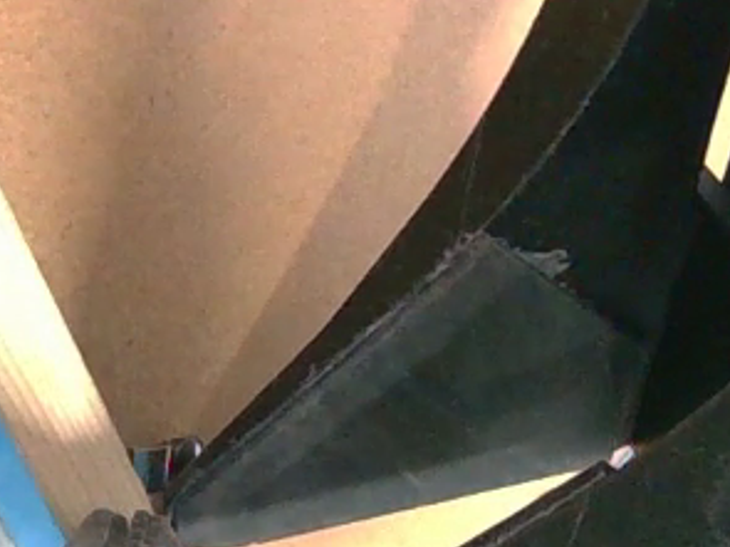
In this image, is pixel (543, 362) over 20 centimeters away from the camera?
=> no
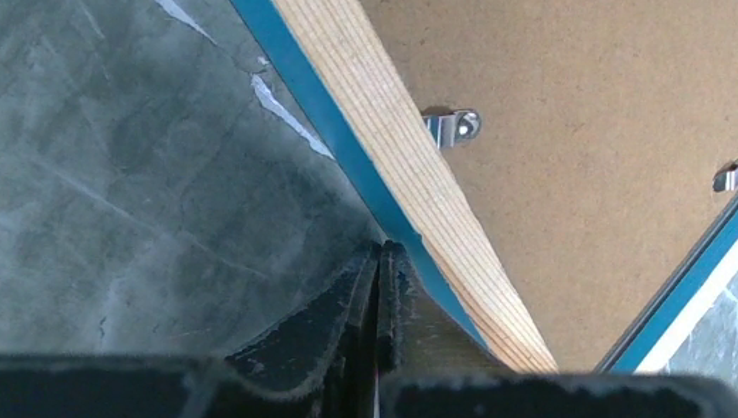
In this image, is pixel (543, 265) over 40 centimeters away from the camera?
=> no
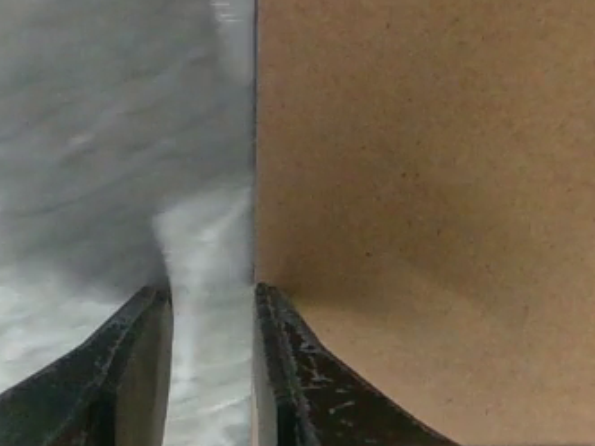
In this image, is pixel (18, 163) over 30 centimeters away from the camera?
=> no
